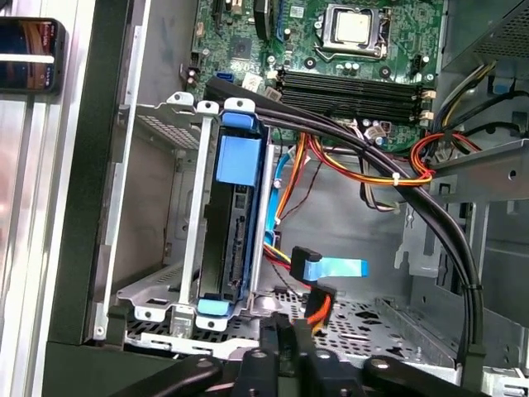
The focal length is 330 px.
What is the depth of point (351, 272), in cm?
15.2
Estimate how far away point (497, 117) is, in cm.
32.7
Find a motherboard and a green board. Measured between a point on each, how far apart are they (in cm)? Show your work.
Motherboard: pixel (344, 59), depth ≈ 32.4 cm
Green board: pixel (416, 18), depth ≈ 32.4 cm
Offset in the image plane ≈ 8.4 cm
Depth offset = 32.4 - 32.4 = 0.0 cm
Total distance = sqrt(offset in the image plane^2 + depth offset^2) = sqrt(8.4^2 + 0.0^2) = 8.4 cm
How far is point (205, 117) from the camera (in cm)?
18.7
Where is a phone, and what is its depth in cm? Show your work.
Position in the image: (31, 41)
Opposite edges: (33, 18), (33, 93)
Span in the image = 93 - 18 = 75 px
Physical span ≈ 7.8 cm
Depth = focal length * physical span / span in the image = 330 * 7.8 / 75 = 34.3 cm
